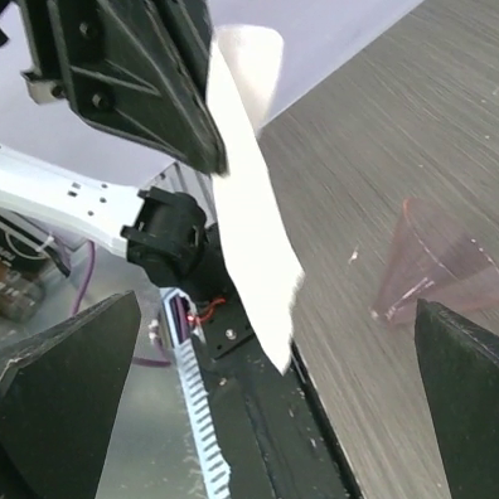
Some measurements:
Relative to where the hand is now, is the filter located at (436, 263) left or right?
The filter located at (436, 263)? right.
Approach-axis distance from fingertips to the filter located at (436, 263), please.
20.9 cm ahead.
